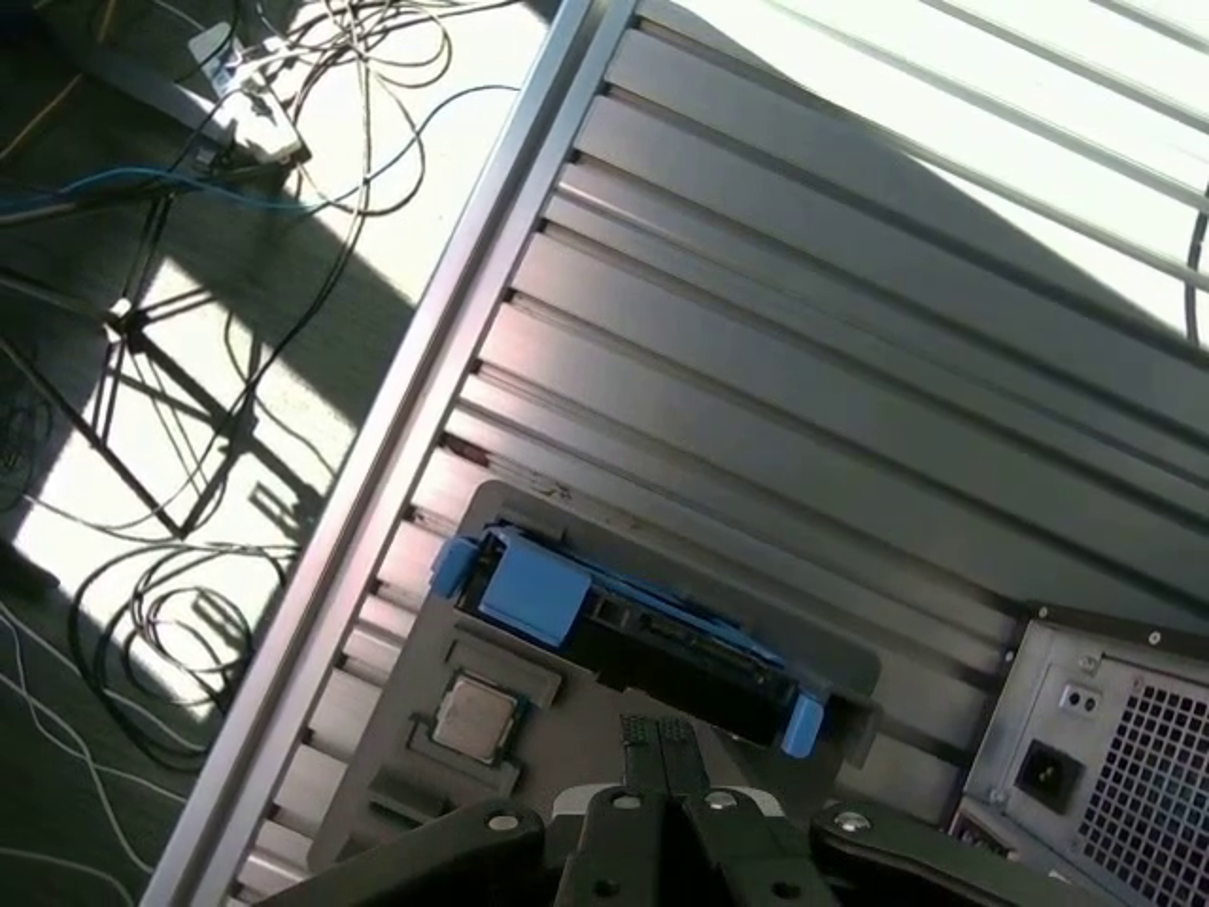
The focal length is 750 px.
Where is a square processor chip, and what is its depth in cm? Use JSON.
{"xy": [475, 715], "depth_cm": 34.7}
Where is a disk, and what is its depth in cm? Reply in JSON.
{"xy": [633, 633], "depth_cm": 21.7}
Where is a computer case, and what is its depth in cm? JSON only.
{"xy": [1115, 758], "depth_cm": 30.4}
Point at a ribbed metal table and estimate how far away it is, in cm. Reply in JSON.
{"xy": [851, 284], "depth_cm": 38.4}
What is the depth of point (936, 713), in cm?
37.4
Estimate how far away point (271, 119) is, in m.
1.204
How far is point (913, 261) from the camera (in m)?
0.386
